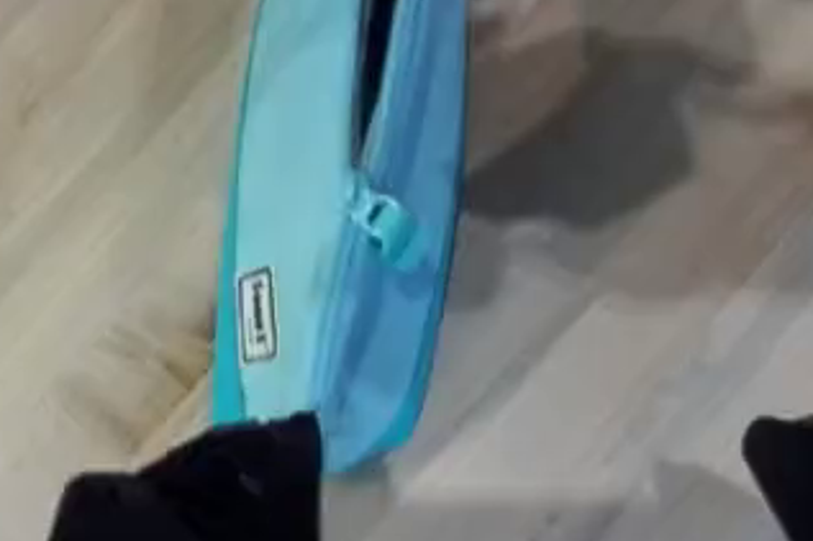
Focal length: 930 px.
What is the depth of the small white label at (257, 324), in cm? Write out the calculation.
Real size ≈ 3.2 cm
Endpoints: (254, 271), (259, 360)
Size in the image = √((259 − 254)² + (360 − 271)²) = 89 px
Depth = focal length × real size / size in the image = 930 × 3.2 / 89 = 33.4 cm
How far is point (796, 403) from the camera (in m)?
0.338
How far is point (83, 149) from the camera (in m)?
0.408
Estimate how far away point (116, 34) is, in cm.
41.8
